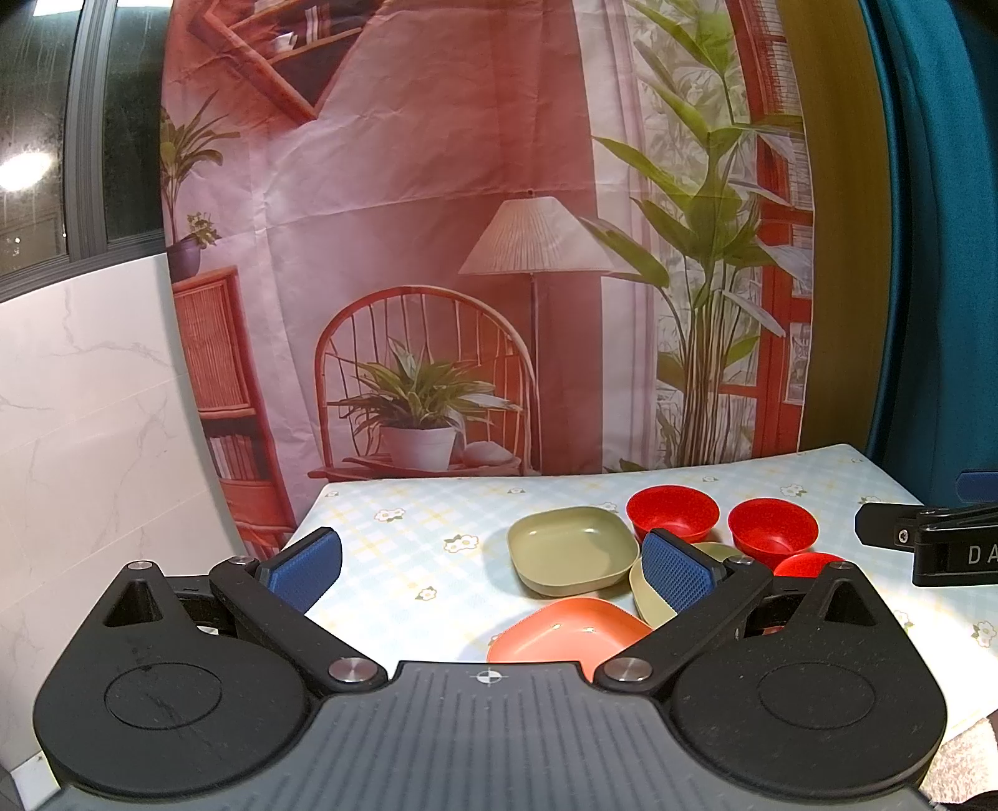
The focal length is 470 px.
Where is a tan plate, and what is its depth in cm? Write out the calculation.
Location: (573, 550)
Edge pixels: (513, 562), (634, 538)
Apparent size = sqrt((634 - 513)**2 + (562 - 538)**2) = 123 px
Physical size ~ 14.3 cm
Depth = focal length * physical size / apparent size = 470 * 14.3 / 123 = 54.6 cm
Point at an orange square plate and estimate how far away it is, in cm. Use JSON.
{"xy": [573, 629], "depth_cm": 41.0}
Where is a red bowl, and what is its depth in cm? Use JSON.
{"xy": [771, 530], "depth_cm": 47.7}
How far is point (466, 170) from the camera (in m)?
0.606
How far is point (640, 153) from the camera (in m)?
0.566
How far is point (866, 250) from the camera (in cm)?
55.8
